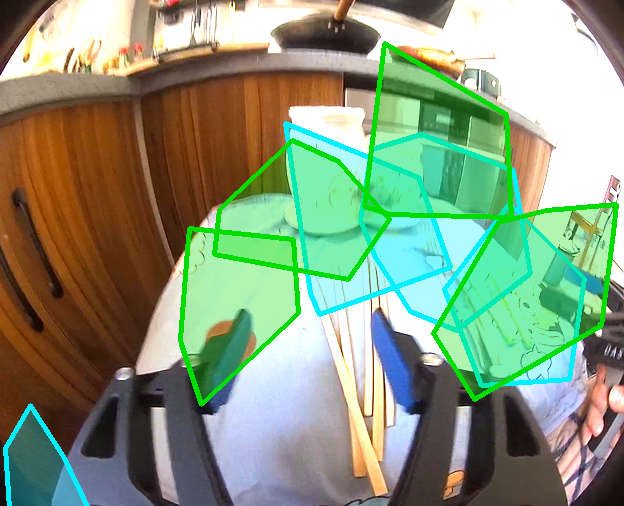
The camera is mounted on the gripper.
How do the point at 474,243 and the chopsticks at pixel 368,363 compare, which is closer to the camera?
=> chopsticks at pixel 368,363
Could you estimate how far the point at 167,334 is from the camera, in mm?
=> 161
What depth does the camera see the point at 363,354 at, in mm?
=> 156
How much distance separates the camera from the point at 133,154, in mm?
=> 386
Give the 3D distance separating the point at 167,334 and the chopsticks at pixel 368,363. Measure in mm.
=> 155
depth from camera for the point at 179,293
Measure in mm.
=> 201
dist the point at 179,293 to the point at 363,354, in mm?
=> 170
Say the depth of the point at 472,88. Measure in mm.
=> 415
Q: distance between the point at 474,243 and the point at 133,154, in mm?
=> 662
